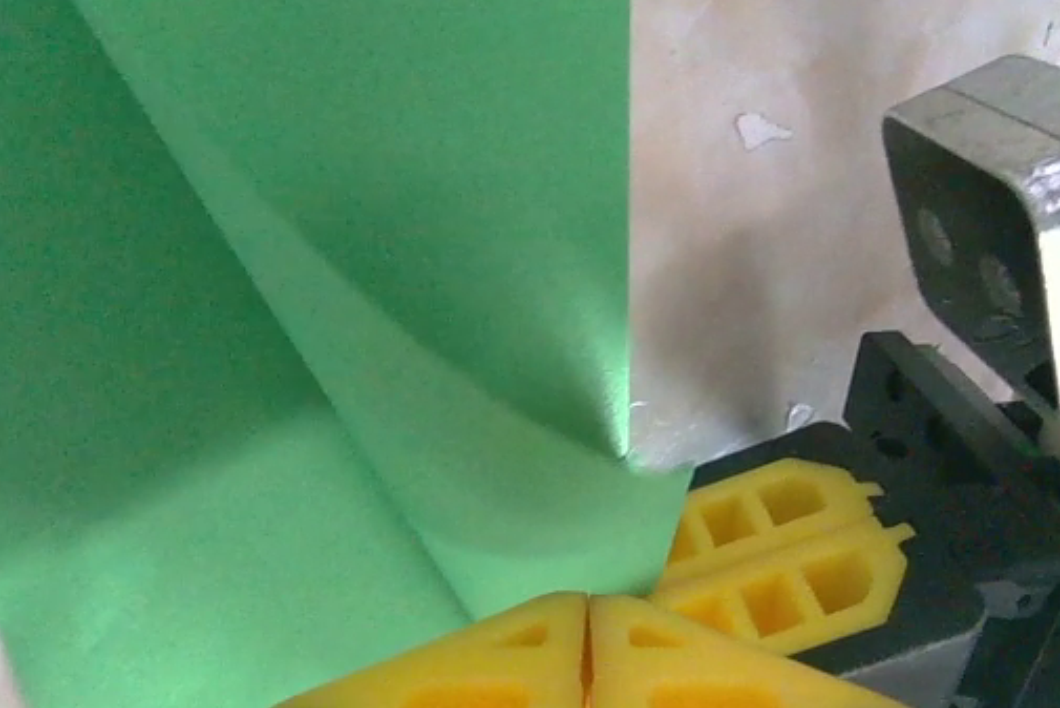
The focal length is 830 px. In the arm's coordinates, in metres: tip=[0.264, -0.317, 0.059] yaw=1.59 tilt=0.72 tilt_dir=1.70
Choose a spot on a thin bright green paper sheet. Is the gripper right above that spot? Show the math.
Thin bright green paper sheet: at (282, 429)
Where the gripper would land: (407, 487)
Gap right in the image ≈ -0.015 m
Gap up in the image ≈ 0.013 m
Image right, in the arm's axes = (cos(yaw), sin(yaw)) = (cos(1.59), sin(1.59)) = (-0.019, 1.000)
Image up, in the arm's axes = (-sin(yaw), cos(yaw)) = (-1.000, -0.019)
Move = gap right · image right + gap up · image up = -0.015 · (-0.019, 1.000) + 0.013 · (-1.000, -0.019) = (-0.013, -0.015) m
Target = tip + move = (0.264, -0.317) + (-0.013, -0.015) = (0.251, -0.332) m
Length of the move = √((-0.013)² + (-0.015)²) = 0.01985 m
Lined up (within 0.02 m)? 0.01985 < 0.02, so yes
